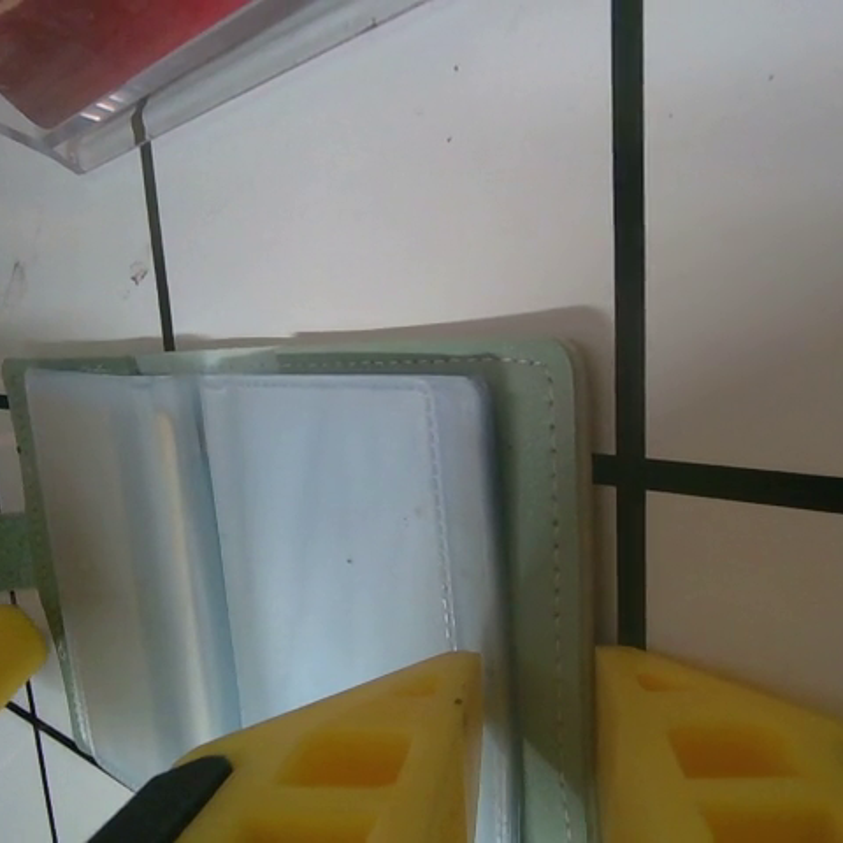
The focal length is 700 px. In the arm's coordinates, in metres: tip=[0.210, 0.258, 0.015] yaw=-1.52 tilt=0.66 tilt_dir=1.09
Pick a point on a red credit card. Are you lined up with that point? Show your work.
Red credit card: pixel (53, 57)
Spot straight below the gripper: (538, 684)
Error right in the picture ≈ -0.080 m
Error up in the picture ≈ 0.092 m
Picture right, in the arm's axes = (cos(yaw), sin(yaw)) = (cos(-1.52), sin(-1.52)) = (0.051, -0.999)
Picture up, in the arm's axes = (-sin(yaw), cos(yaw)) = (0.999, 0.051)
Move = error right × picture right + error up × picture up = -0.080 × (0.051, -0.999) + 0.092 × (0.999, 0.051) = (0.088, 0.085) m
Goal = tip + move = (0.210, 0.258) + (0.088, 0.085) = (0.298, 0.343) m
Distance to move = √(0.088² + 0.085²) = 0.122 m
Lined up (within 0.02 m)? 0.122 ≥ 0.02, so no
